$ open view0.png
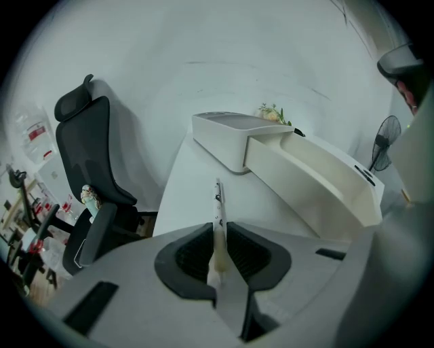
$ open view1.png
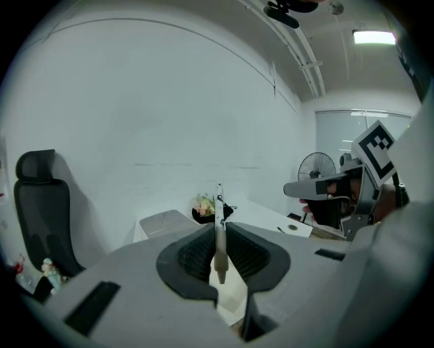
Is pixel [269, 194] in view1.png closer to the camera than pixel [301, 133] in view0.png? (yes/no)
no
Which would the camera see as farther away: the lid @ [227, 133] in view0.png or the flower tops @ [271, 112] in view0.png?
the flower tops
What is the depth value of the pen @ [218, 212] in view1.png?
4.9 in
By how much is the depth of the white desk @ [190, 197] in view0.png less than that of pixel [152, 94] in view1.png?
10.6 in
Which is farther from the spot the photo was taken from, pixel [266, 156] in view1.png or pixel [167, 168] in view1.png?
pixel [266, 156] in view1.png
